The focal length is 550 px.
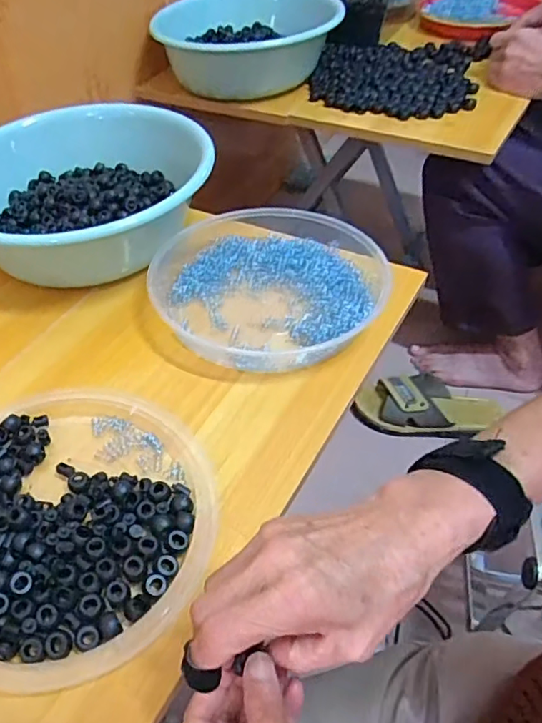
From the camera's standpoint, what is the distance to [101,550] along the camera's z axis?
362 millimetres

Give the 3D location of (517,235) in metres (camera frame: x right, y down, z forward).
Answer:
(0.373, -0.193, 0.989)

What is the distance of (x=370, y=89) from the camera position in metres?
0.907

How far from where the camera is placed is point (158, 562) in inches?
14.15

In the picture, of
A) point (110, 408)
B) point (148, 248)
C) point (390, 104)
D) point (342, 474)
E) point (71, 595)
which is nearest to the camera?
point (71, 595)

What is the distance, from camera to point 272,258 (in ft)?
1.991

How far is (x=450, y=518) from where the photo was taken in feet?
0.955

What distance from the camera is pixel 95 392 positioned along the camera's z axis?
1.516 feet

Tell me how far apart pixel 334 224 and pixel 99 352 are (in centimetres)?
28.3

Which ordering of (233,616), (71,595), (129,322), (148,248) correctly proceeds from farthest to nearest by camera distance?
1. (148,248)
2. (129,322)
3. (71,595)
4. (233,616)

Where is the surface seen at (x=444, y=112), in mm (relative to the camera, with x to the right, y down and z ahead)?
(231, -351, 884)

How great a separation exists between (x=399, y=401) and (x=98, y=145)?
691 mm

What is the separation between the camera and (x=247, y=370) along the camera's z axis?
1.658 ft

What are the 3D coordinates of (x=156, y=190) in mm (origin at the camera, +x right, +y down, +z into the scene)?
(-147, -203, 668)

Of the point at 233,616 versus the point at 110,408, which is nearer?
the point at 233,616

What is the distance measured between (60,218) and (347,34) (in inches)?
28.42

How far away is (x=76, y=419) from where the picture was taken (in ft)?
1.495

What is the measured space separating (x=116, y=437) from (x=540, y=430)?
0.293m

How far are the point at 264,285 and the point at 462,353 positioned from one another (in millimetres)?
686

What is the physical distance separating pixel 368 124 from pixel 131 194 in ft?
1.320

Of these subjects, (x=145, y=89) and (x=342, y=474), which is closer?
(x=145, y=89)

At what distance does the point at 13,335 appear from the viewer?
21.70 inches
